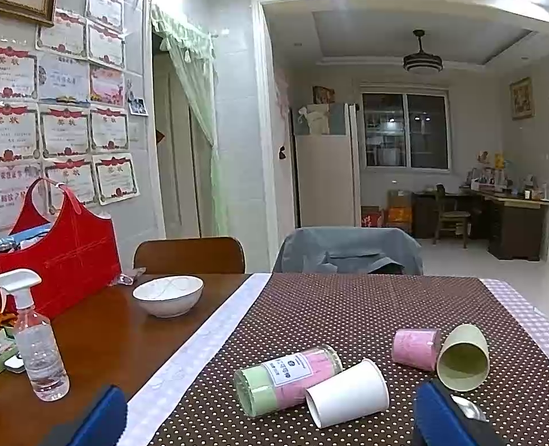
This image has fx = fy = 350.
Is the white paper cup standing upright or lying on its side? The white paper cup is lying on its side.
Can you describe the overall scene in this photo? A home interior is shown, with a wooden table in front partly covered by a dark polka-dot cloth with several containers lying on it. Certificates cover the wall on the left, and a light green curtain hangs by a doorway. Further back is another room with a tall pale cabinet or fridge, a window and a dark desk with a chair.
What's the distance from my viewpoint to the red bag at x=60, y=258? 81.0 centimetres
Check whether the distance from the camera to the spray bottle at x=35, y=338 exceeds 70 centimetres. no
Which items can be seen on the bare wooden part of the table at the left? A red bag, a spray bottle and a bowl
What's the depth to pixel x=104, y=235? 100.8 centimetres
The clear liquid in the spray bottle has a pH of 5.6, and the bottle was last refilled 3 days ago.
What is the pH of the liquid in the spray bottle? A pH of 5.6
